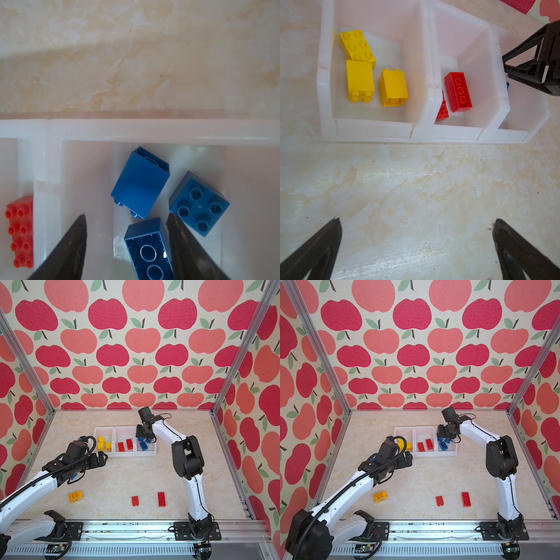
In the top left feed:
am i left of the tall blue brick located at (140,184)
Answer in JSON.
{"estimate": true}
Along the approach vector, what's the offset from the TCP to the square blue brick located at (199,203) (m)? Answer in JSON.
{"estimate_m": 0.023}
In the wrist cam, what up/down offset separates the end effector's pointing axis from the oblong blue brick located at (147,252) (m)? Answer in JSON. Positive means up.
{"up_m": -0.055}
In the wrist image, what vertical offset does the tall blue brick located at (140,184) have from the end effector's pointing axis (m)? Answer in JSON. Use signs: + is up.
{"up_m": 0.003}
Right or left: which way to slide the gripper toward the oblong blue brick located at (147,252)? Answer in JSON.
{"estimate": "right"}
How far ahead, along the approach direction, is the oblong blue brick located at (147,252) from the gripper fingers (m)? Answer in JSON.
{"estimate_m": 0.014}
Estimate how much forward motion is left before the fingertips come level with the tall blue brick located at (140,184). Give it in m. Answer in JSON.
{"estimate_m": 0.027}
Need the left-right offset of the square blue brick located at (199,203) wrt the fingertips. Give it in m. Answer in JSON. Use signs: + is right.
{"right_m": 0.057}
